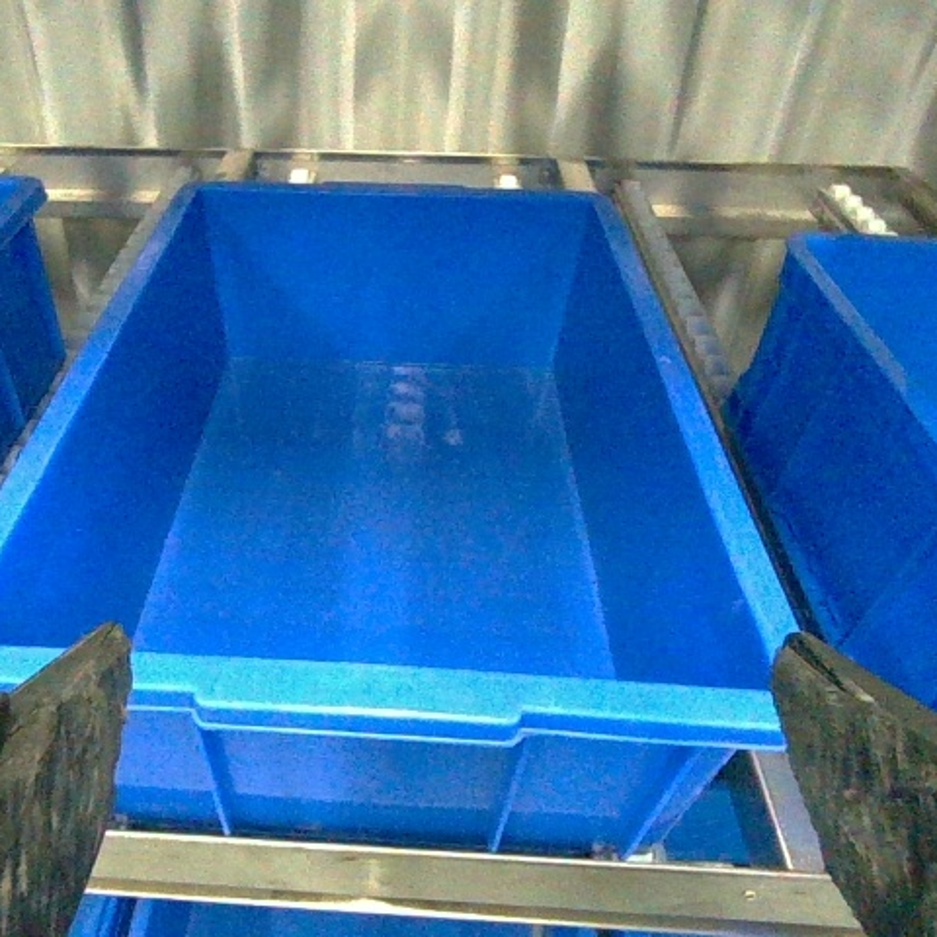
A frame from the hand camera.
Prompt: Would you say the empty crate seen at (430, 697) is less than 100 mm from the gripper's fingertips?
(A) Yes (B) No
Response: B

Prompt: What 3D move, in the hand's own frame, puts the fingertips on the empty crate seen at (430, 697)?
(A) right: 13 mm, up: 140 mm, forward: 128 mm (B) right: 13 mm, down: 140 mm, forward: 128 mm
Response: B

